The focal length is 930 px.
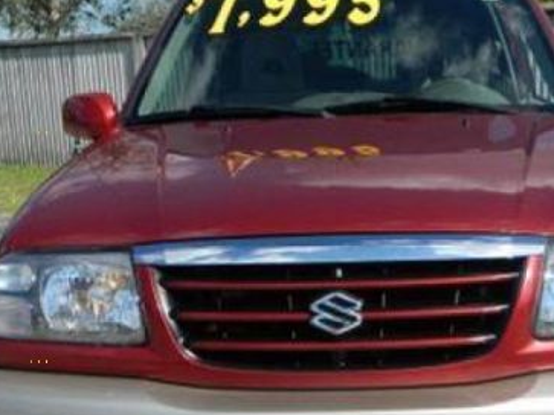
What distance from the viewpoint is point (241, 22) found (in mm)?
3455

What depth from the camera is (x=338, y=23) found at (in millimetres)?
3351

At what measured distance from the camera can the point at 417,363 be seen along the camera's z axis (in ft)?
6.41

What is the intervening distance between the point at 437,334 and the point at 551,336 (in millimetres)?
247

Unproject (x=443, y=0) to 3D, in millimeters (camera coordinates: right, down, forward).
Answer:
(602, -742, 3373)

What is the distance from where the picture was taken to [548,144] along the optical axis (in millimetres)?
2432

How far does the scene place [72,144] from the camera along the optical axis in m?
13.9

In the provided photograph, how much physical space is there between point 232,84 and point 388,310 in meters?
1.46

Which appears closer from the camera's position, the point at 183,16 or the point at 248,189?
the point at 248,189

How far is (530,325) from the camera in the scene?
1.93 metres

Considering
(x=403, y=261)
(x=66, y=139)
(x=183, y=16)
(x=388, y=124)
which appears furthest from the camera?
(x=66, y=139)

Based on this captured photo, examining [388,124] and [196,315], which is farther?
[388,124]

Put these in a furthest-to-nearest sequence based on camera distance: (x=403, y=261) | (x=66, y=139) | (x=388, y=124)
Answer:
(x=66, y=139), (x=388, y=124), (x=403, y=261)

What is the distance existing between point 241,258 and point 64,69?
1245cm

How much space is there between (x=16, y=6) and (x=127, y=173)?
2547 centimetres

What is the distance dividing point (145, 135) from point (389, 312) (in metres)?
1.22

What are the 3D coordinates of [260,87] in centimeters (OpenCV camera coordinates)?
(-5, -40, 315)

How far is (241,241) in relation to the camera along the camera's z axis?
1968mm

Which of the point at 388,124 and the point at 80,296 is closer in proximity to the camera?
the point at 80,296

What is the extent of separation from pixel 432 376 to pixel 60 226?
0.92 m

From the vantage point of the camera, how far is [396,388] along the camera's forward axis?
1929mm

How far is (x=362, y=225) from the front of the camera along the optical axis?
6.38ft

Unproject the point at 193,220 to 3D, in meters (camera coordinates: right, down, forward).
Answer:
(-0.18, 0.03, 2.05)
